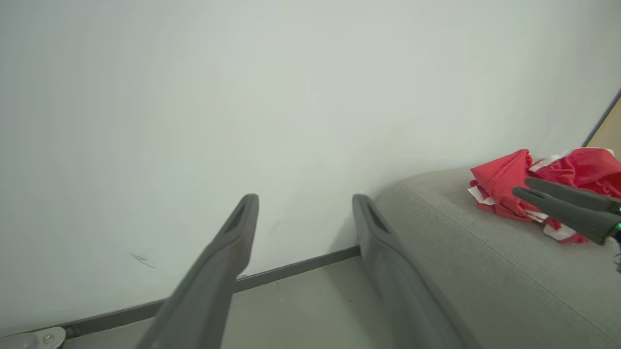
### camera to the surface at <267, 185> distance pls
475mm

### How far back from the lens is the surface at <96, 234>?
373mm

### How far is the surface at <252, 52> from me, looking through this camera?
342mm

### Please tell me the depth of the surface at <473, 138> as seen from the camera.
713mm

